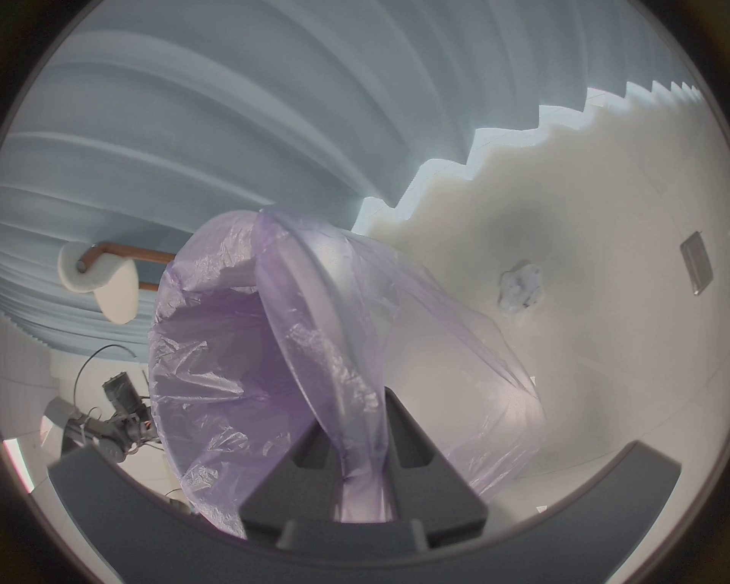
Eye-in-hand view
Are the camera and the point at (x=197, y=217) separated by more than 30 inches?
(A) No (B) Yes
A

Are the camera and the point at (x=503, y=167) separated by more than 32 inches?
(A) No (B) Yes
A

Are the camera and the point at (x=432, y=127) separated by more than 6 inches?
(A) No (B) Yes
B

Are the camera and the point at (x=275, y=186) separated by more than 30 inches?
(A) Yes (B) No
B

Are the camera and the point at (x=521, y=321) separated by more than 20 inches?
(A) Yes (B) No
B

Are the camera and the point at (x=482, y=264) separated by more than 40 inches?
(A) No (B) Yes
A

